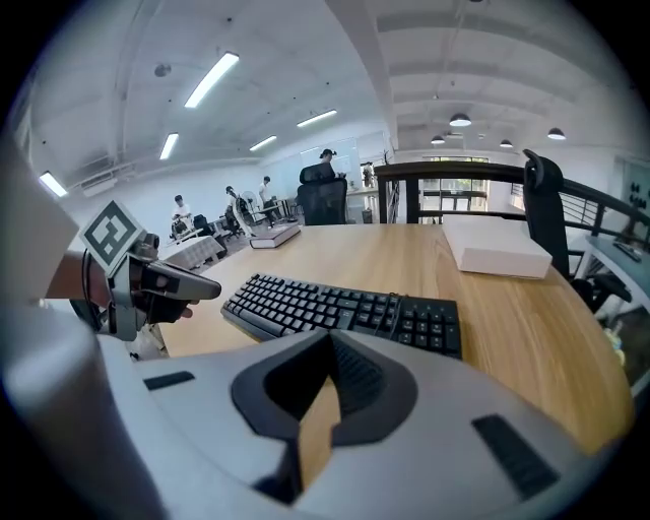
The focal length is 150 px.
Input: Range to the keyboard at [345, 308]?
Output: The depth is 22.6 cm.
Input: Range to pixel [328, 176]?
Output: The depth is 133.9 cm.
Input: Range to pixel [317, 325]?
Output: The depth is 21.4 cm.
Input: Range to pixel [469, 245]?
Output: The depth is 25.7 cm.
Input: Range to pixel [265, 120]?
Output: The depth is 378.8 cm.
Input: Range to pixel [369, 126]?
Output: The depth is 387.9 cm.
